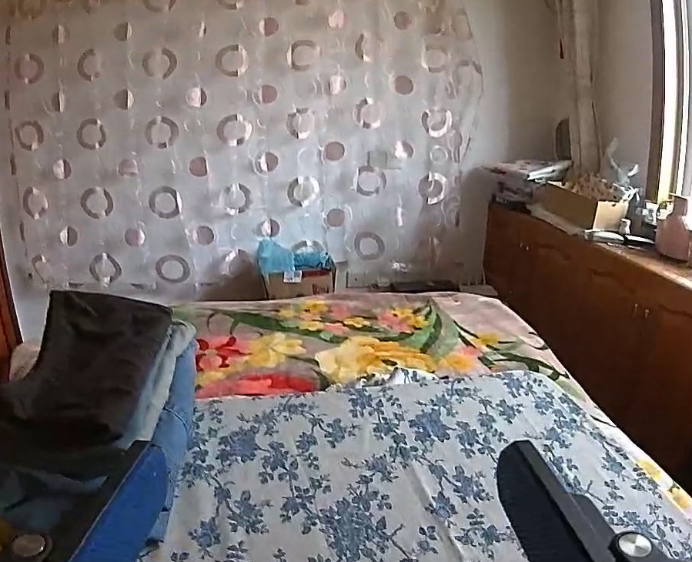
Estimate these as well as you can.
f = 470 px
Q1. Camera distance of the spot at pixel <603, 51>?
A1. The spot at pixel <603, 51> sits about 1.80 meters away.

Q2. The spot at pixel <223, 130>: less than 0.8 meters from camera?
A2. No.

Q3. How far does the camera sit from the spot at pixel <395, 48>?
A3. It's roughly 1.95 meters from the lens.

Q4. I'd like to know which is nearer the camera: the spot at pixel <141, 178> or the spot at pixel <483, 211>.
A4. The spot at pixel <141, 178> is in front.

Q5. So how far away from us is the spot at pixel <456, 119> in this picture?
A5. 2.11 meters from the camera.

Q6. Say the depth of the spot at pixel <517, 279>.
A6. The depth is 2.12 meters.

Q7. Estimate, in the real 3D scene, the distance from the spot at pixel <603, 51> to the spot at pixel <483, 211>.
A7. About 1.03 meters apart.

